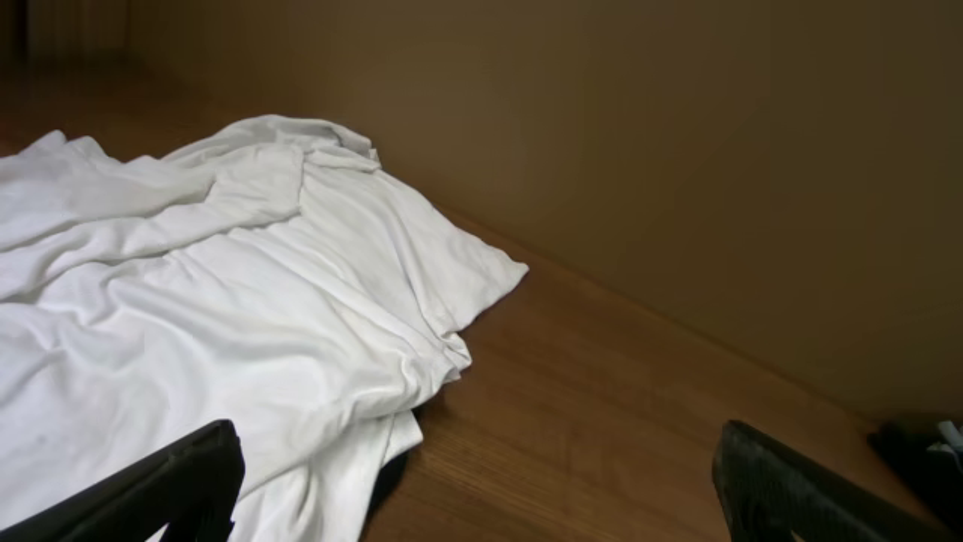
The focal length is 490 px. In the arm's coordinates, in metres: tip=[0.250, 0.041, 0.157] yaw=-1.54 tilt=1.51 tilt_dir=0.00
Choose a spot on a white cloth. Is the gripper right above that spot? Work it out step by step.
White cloth: at (243, 285)
Going straight down, the gripper lands: below the picture
Offset right in the picture ≈ -0.103 m
Offset up in the picture ≈ 0.200 m
Picture right, in the arm's axes = (cos(yaw), sin(yaw)) = (cos(-1.54), sin(-1.54)) = (0.031, -1.000)
Picture up, in the arm's axes = (-sin(yaw), cos(yaw)) = (1.000, 0.031)
Move = offset right · picture right + offset up · picture up = -0.103 · (0.031, -1.000) + 0.200 · (1.000, 0.031) = (0.197, 0.109) m
New position = tip + move = (0.250, 0.041) + (0.197, 0.109) = (0.447, 0.150) m
Length of the move = √(0.197² + 0.109²) = 0.225 m
Lined up (within 0.02 m)? 0.225 ≥ 0.02, so no
